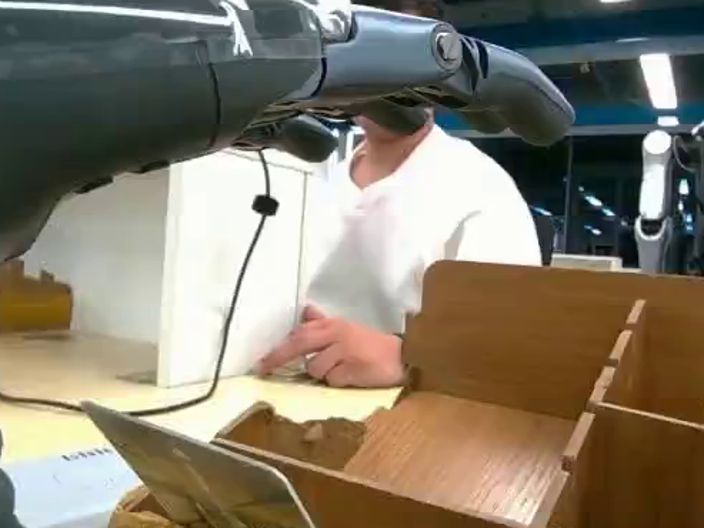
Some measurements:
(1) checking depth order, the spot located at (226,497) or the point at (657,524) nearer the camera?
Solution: The spot located at (226,497)
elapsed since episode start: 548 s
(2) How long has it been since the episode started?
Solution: It has been 548 s since the episode started.
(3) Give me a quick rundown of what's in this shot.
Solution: A dark robot hand reaches in across the top over a table with a brown compartmented organizer, while a person in a white shirt sits behind it next to a white panel and a black cable.
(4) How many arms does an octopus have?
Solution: An octopus has eight arms.
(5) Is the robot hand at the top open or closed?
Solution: Looks open, fingers extended
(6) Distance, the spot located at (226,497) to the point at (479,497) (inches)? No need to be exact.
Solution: Around 4 inches
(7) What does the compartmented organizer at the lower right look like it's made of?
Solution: It looks like it's made of wood or a wood-veneer board.
